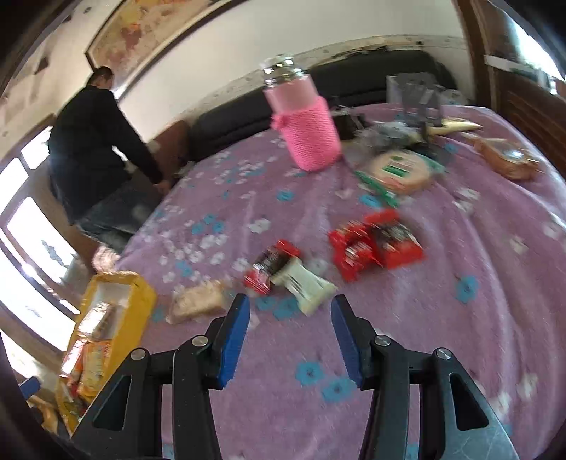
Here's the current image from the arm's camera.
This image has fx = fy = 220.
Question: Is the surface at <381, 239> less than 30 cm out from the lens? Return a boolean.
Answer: True

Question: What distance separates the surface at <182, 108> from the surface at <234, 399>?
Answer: 204.1 cm.

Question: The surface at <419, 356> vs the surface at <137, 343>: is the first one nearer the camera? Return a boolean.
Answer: True

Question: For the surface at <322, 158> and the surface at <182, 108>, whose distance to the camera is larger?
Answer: The surface at <182, 108>.

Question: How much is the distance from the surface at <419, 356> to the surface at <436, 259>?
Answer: 12.0 cm.

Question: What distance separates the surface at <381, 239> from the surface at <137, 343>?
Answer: 32.1 cm.

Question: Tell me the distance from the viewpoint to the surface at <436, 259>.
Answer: 15.5 cm.

